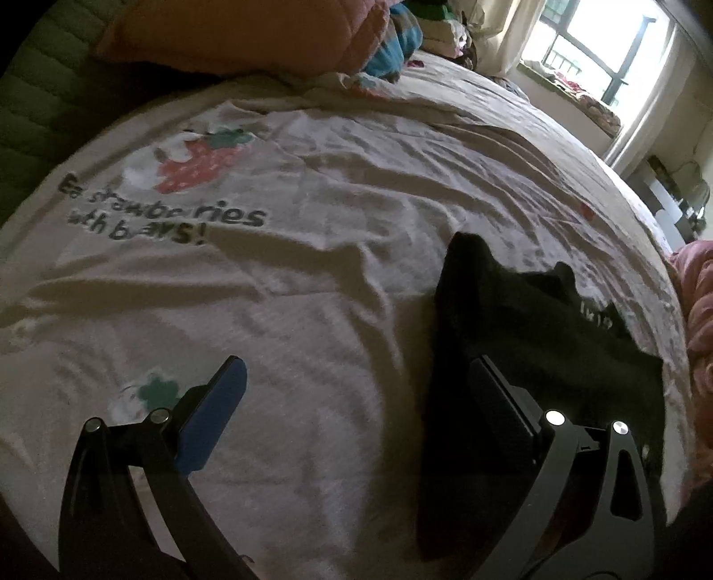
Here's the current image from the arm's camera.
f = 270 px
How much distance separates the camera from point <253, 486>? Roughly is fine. It's 11 centimeters away.
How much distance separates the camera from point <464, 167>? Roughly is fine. It's 31 centimeters away.
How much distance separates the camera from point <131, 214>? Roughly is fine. It's 17 centimeters away.
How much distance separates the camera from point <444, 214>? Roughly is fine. It's 24 centimeters away.
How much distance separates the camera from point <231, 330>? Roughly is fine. It's 15 centimeters away.
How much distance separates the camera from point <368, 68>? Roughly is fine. It's 33 centimeters away.
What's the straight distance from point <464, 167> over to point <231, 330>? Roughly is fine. ~32 centimeters
